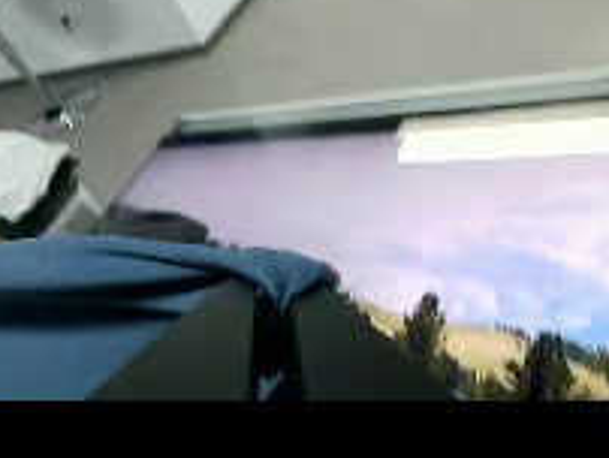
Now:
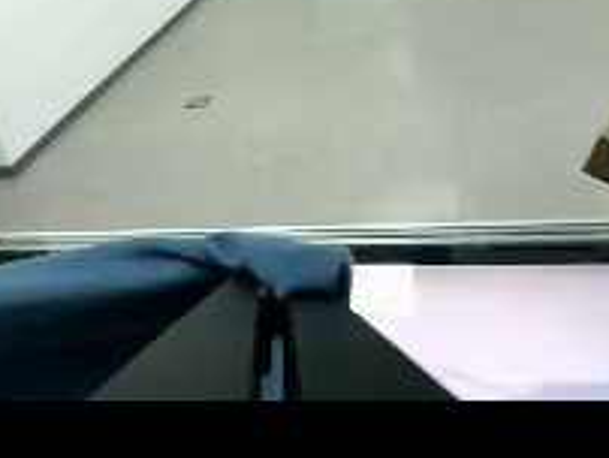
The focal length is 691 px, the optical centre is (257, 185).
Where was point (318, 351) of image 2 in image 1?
on the gripper
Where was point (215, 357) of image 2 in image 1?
on the gripper
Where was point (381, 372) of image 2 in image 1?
on the gripper
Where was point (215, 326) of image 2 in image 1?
on the gripper
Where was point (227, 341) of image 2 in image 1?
on the gripper
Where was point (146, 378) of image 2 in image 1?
on the gripper
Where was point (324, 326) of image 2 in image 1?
on the gripper
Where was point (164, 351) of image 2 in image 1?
on the gripper
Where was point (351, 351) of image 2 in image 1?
on the gripper
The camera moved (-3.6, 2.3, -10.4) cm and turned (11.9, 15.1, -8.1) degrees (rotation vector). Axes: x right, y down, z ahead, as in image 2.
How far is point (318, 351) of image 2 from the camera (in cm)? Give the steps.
Match in image 1: it moves with the camera, so can't triangulate
Estimated depth ≈ 14.1 cm
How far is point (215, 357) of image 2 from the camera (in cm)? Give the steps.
Match in image 1: it moves with the camera, so can't triangulate
Estimated depth ≈ 13.1 cm
